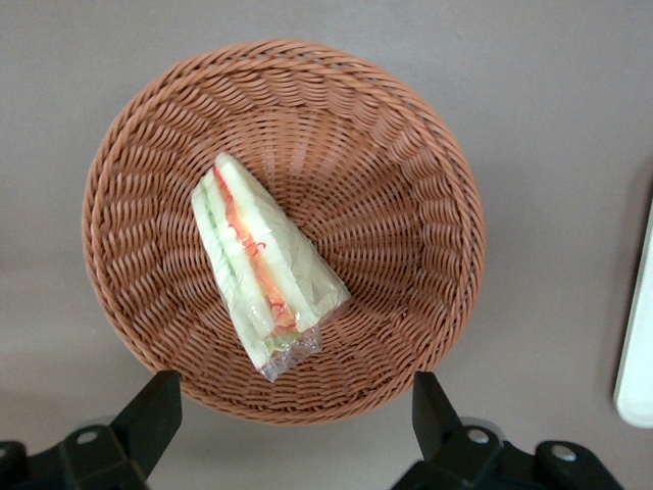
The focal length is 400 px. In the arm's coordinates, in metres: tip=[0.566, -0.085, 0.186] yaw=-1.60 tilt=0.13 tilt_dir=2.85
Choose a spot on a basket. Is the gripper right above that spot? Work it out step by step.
Basket: pixel (361, 163)
Going straight down, the gripper lands at: (310, 311)
Offset right in the picture: about 0.033 m
Offset up in the picture: about 0.074 m
Picture right, in the arm's axes = (cos(yaw), sin(yaw)) = (cos(-1.60), sin(-1.60)) = (-0.029, -1.000)
Picture up, in the arm's axes = (-sin(yaw), cos(yaw)) = (1.000, -0.029)
Move = offset right * picture right + offset up * picture up = 0.033 * (-0.029, -1.000) + 0.074 * (1.000, -0.029) = (0.073, -0.035) m
Target = tip + move = (0.566, -0.085) + (0.073, -0.035) = (0.639, -0.120) m
Distance to move = sqrt(0.073^2 + (-0.035)^2) = 0.081 m
Lined up (within 0.02 m)? 0.081 >= 0.02, so no
